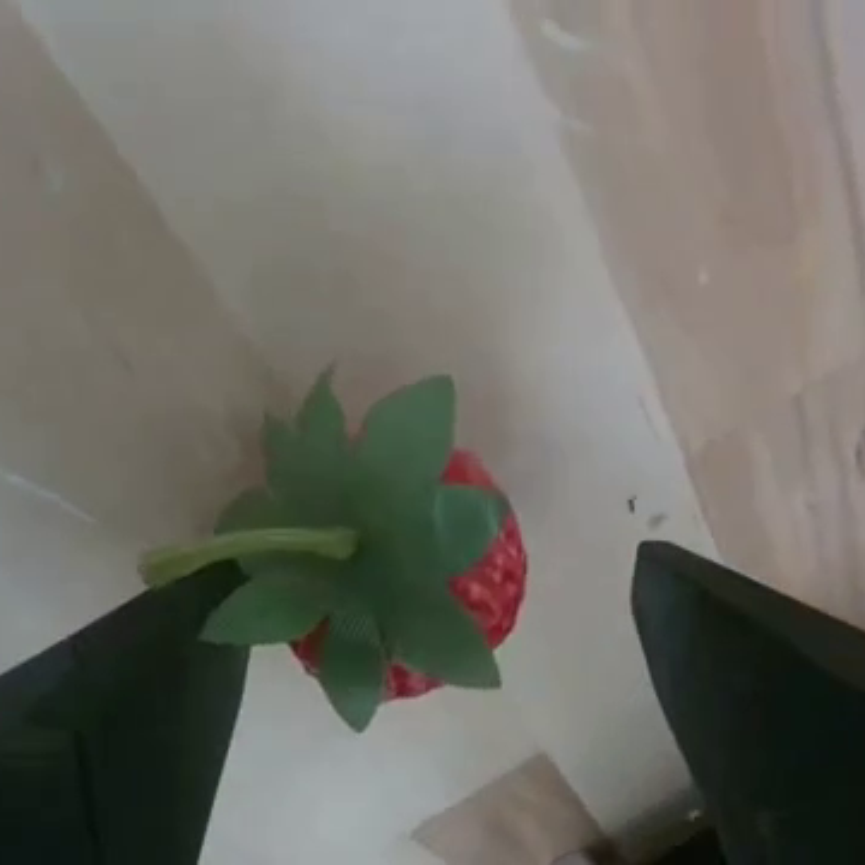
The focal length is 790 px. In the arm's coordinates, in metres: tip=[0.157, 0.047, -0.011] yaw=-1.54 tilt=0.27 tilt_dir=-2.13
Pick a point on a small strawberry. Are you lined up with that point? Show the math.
Small strawberry: pixel (376, 539)
Spot straight below the gripper: (447, 571)
Error right in the image ≈ -0.013 m
Error up in the image ≈ 0.017 m
Image right, in the arm's axes = (cos(yaw), sin(yaw)) = (cos(-1.54), sin(-1.54)) = (0.031, -1.000)
Image up, in the arm's axes = (-sin(yaw), cos(yaw)) = (1.000, 0.031)
Move = error right * image right + error up * image up = -0.013 * (0.031, -1.000) + 0.017 * (1.000, 0.031) = (0.017, 0.014) m
Goal = tip + move = (0.157, 0.047) + (0.017, 0.014) = (0.174, 0.061) m
Length of the move = sqrt(0.017^2 + 0.014^2) = 0.022 m
Lined up (within 0.02 m)? 0.022 >= 0.02, so no
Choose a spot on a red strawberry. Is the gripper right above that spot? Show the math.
Red strawberry: pixel (488, 587)
Spot straight below the gripper: (447, 571)
Error right in the image ≈ 0.000 m
Error up in the image ≈ 0.008 m (measured parallel to the ground, though from here the point appears below the landing spot)
Image right, in the arm's axes = (cos(yaw), sin(yaw)) = (cos(-1.54), sin(-1.54)) = (0.031, -1.000)
Image up, in the arm's axes = (-sin(yaw), cos(yaw)) = (1.000, 0.031)
Move = error right * image right + error up * image up = 0.000 * (0.031, -1.000) + 0.008 * (1.000, 0.031) = (0.008, 0.000) m
Goal = tip + move = (0.157, 0.047) + (0.008, 0.000) = (0.165, 0.047) m
Length of the move = sqrt(0.008^2 + 0.000^2) = 0.008 m
Lined up (within 0.02 m)? 0.008 < 0.02, so yes
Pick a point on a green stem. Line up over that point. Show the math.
Green stem: pixel (166, 563)
Spot straight below the gripper: (447, 571)
Error right in the image ≈ -0.037 m
Error up in the image ≈ 0.012 m
Image right, in the arm's axes = (cos(yaw), sin(yaw)) = (cos(-1.54), sin(-1.54)) = (0.031, -1.000)
Image up, in the arm's axes = (-sin(yaw), cos(yaw)) = (1.000, 0.031)
Move = error right * image right + error up * image up = -0.037 * (0.031, -1.000) + 0.012 * (1.000, 0.031) = (0.011, 0.037) m
Goal = tip + move = (0.157, 0.047) + (0.011, 0.037) = (0.168, 0.084) m
Length of the move = sqrt(0.011^2 + 0.037^2) = 0.039 m
Lined up before moving (within 0.02 m)? 0.039 >= 0.02, so no
